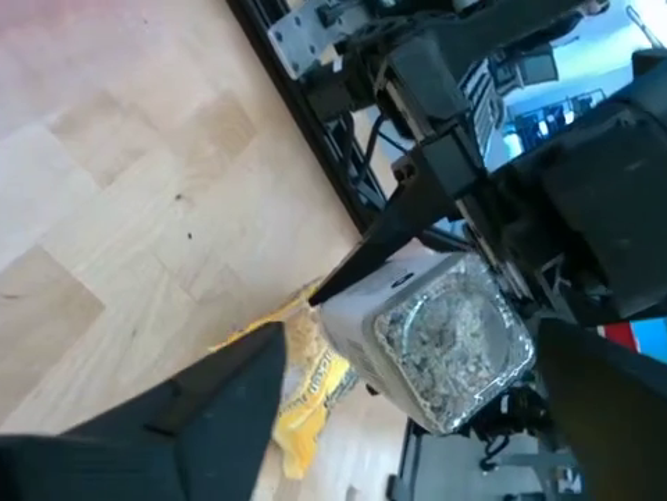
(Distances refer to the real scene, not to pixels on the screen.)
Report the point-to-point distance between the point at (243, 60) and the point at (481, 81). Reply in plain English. Looks like 0.676 meters.
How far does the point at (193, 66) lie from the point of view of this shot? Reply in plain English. Estimated at 0.361 meters.
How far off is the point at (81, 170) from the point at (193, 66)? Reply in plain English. I get 0.142 meters.
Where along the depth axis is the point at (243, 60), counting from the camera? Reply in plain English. I'd say 0.417 meters.
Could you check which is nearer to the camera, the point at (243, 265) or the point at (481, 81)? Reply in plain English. The point at (243, 265) is in front.
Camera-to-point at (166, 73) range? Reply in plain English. Approximately 0.336 meters.
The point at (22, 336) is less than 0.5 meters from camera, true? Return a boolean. true
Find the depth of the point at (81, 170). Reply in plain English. It's roughly 0.266 meters from the lens.
